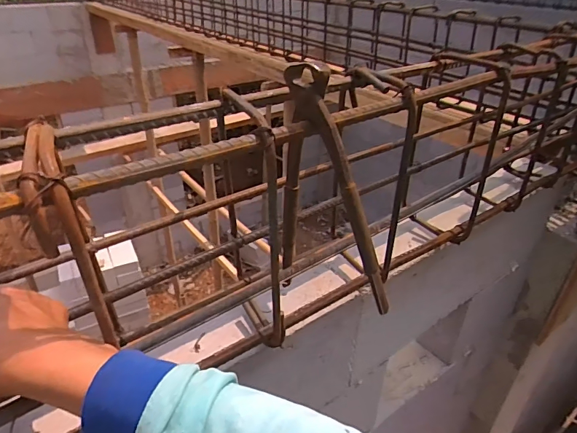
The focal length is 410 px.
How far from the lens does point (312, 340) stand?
1.644 feet

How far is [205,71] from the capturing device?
221.8 cm

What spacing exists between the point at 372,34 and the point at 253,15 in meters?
0.639

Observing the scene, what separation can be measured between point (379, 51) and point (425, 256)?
33.45 inches

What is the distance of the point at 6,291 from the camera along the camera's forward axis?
11.70 inches

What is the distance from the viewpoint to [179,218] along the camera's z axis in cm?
38.7

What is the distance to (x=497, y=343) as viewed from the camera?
1.022m

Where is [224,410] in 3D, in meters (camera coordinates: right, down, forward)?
(-0.037, 0.111, 0.234)

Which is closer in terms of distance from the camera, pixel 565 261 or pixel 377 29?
pixel 565 261

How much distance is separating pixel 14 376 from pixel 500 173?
0.778 m

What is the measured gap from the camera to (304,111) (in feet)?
1.032

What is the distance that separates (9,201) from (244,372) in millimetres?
295

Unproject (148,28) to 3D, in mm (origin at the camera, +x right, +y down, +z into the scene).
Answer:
(-846, -1132, 2456)

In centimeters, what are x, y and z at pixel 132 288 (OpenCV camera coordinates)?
(-15.1, 6.9, 39.4)

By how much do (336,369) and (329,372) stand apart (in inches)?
0.60

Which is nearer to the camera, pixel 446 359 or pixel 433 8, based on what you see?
pixel 446 359

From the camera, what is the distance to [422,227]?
24.10 inches

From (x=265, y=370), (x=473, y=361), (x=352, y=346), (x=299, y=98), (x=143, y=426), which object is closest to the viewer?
(x=143, y=426)

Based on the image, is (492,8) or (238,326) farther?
(492,8)

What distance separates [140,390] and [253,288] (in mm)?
144

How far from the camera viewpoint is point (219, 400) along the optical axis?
0.786 feet

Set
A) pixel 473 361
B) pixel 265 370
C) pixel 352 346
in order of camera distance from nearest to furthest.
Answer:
pixel 265 370 → pixel 352 346 → pixel 473 361

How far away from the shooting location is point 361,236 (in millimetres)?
332
